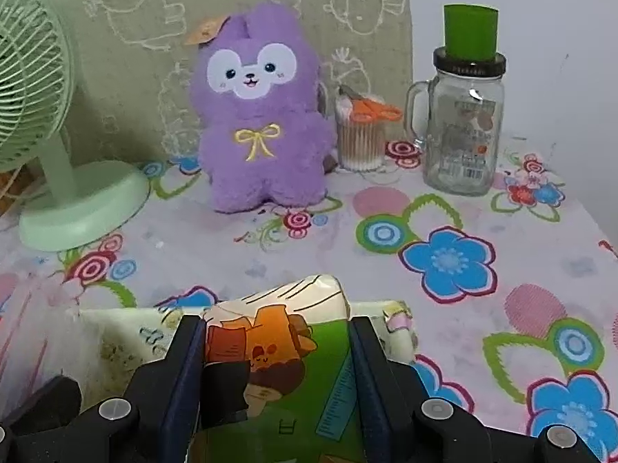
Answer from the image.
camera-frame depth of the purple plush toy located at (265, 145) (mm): 396
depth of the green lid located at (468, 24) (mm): 318
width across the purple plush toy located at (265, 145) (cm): 11.9
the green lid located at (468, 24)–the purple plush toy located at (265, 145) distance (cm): 22.1
